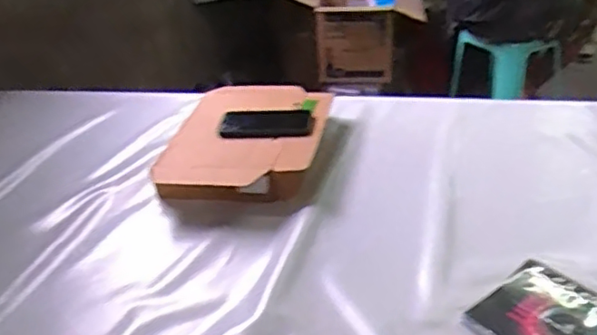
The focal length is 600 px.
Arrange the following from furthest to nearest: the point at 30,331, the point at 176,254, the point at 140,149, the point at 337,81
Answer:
the point at 337,81
the point at 140,149
the point at 176,254
the point at 30,331

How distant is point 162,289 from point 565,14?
1656 millimetres

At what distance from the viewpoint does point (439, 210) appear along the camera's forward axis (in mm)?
955

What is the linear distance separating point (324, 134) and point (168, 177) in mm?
294

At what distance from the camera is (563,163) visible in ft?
3.34

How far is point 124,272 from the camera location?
0.91 metres

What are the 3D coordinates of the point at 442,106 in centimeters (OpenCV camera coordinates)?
(29.8, -12.2, 124.5)

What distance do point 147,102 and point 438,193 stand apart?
28.41 inches

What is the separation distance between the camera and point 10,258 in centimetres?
95.1

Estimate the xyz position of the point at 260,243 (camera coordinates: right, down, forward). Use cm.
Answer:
(-5.8, 12.0, 92.7)

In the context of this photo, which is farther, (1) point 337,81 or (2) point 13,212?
(1) point 337,81

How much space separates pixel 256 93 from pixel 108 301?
20.68 inches

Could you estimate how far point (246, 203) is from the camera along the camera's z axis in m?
0.99

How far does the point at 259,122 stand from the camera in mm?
1119

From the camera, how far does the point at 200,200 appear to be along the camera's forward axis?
0.99 meters

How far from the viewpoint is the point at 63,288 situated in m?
0.89

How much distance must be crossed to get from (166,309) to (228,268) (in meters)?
0.11

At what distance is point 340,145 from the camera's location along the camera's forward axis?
1123 millimetres

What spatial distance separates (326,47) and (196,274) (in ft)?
4.49

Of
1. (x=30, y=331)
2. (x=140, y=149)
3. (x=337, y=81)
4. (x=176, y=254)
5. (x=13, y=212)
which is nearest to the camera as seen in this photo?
(x=30, y=331)

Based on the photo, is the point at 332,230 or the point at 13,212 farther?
the point at 13,212

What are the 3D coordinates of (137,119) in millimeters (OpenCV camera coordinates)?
(-340, -94, 1326)

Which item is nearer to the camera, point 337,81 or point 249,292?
point 249,292
